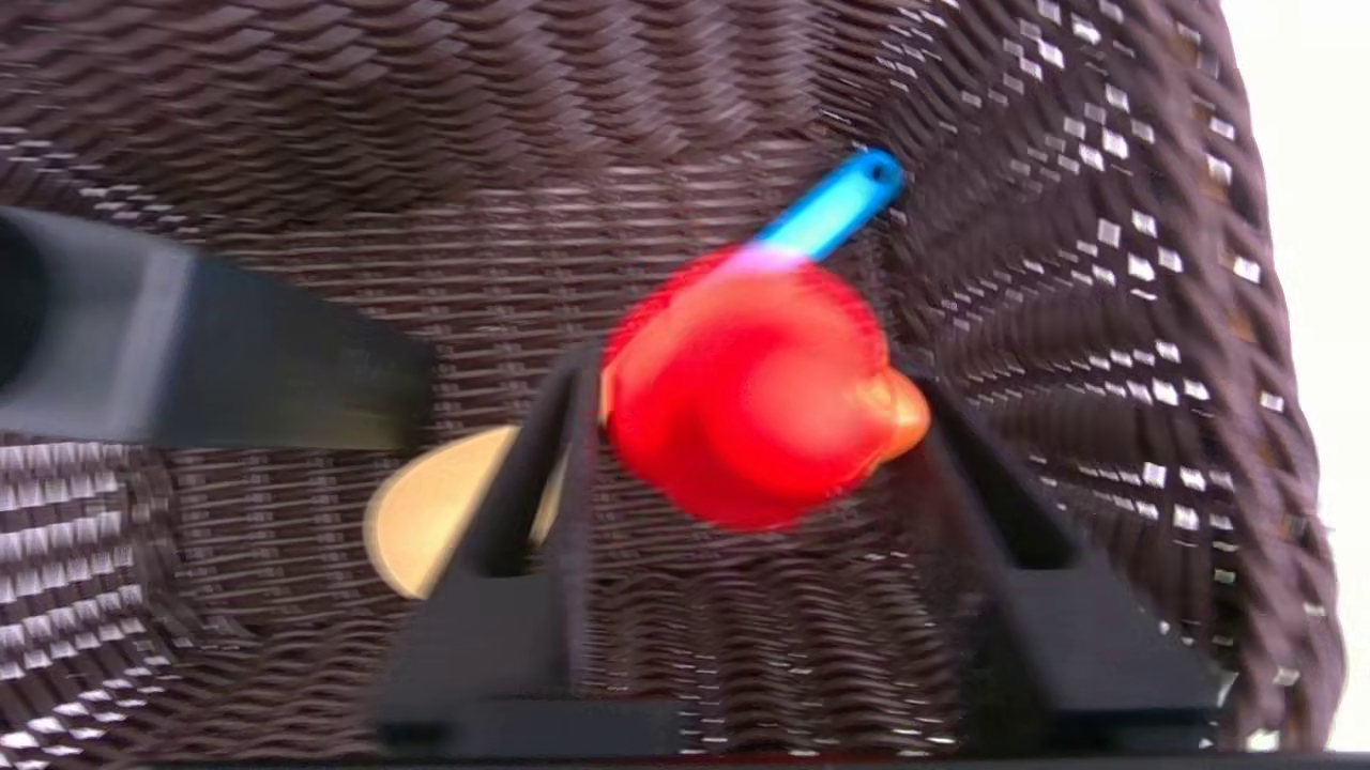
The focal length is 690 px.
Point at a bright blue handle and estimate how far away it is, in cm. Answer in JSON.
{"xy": [830, 209], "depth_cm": 19.3}
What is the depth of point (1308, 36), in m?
0.221
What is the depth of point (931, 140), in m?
0.180
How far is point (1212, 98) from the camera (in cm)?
11.6
